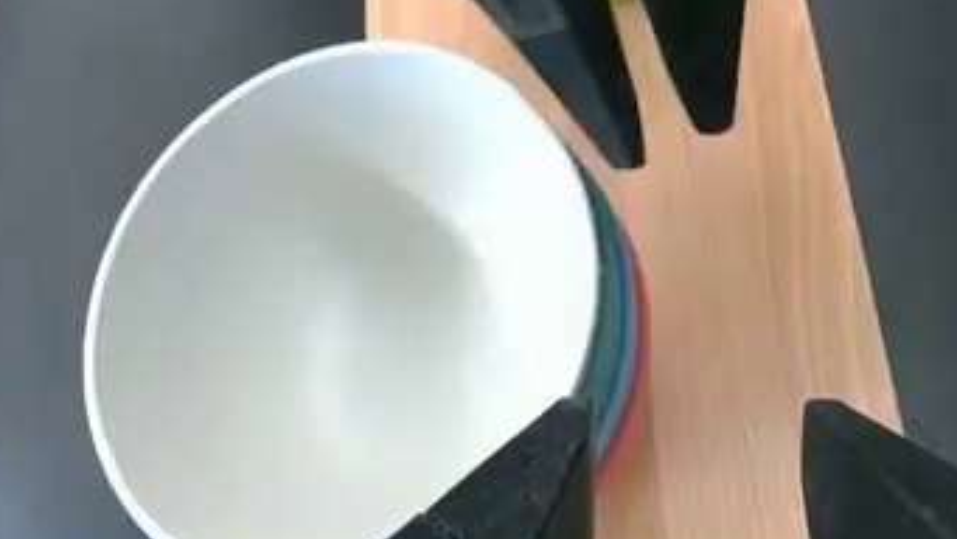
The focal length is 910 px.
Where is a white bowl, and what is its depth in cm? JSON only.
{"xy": [343, 313], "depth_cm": 30.3}
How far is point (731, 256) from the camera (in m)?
0.352
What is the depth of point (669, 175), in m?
0.369
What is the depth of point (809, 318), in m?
0.338
